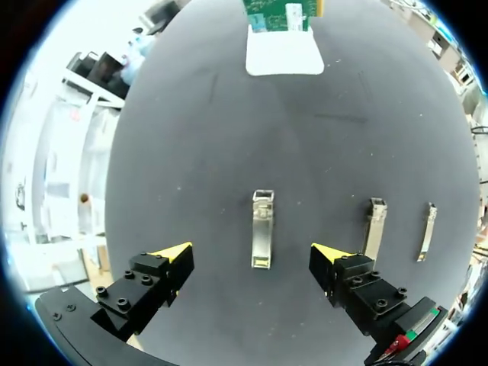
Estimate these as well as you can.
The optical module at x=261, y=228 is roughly 1.5 cm across.
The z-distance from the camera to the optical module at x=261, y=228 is 11.9 cm.
